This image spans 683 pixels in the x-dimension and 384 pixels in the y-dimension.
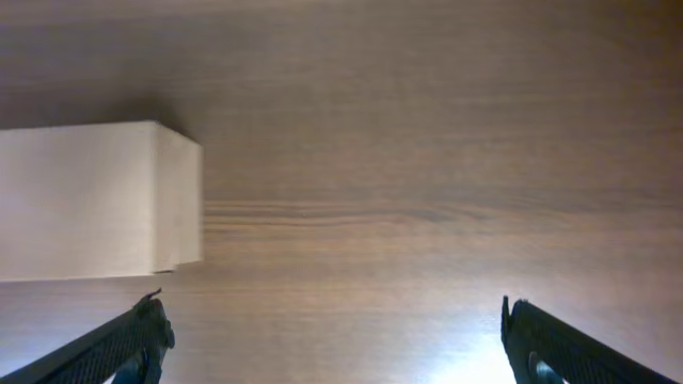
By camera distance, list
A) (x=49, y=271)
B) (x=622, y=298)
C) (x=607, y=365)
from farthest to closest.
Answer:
(x=622, y=298), (x=49, y=271), (x=607, y=365)

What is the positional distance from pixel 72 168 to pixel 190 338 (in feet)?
0.71

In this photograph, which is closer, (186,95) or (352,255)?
(352,255)

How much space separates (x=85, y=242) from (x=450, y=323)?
0.36 m

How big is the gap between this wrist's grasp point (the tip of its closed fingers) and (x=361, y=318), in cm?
30.7

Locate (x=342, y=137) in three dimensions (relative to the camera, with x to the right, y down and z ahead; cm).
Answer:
(0.4, -6.3, 40.7)

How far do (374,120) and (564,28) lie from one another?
0.837 feet

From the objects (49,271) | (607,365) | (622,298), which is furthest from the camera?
(622,298)

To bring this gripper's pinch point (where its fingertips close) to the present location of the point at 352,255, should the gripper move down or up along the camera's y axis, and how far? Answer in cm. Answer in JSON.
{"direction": "down", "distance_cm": 3.8}

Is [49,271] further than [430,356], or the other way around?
[430,356]

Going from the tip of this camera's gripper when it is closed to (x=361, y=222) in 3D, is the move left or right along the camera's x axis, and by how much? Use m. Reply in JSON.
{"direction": "right", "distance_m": 0.026}

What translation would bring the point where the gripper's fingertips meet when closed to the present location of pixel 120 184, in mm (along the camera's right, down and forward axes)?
(-191, -41, 206)

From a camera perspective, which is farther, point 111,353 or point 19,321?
point 19,321

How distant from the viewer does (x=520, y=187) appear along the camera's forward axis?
0.39 m

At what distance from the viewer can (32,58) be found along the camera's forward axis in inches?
17.17

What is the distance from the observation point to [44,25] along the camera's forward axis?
441 millimetres

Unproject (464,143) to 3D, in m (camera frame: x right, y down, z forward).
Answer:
(0.146, -0.055, 0.400)

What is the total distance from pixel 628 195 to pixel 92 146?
1.816 feet

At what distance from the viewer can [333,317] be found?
383mm

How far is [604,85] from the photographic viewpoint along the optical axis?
402mm

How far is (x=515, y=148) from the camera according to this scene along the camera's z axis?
39.7cm

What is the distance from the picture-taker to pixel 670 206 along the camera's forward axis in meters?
0.38

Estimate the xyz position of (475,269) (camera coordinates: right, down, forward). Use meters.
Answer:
(0.152, 0.087, 0.383)

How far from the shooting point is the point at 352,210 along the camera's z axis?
396 mm

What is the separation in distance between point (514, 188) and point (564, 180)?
57 millimetres

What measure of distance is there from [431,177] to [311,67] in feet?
0.64

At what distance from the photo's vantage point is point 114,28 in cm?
43.6
